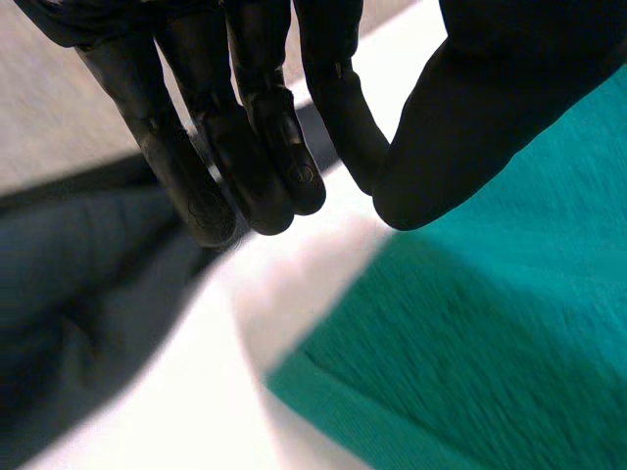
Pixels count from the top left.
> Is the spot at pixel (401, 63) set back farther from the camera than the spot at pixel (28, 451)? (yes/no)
yes
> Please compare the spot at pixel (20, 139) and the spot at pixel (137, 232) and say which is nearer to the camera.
the spot at pixel (137, 232)
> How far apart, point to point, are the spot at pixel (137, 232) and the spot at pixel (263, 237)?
~7.3 cm
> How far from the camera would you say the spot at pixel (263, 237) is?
~24.2 cm
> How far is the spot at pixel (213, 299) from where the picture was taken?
~21.7 cm
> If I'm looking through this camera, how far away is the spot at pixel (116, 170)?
~24.8 cm
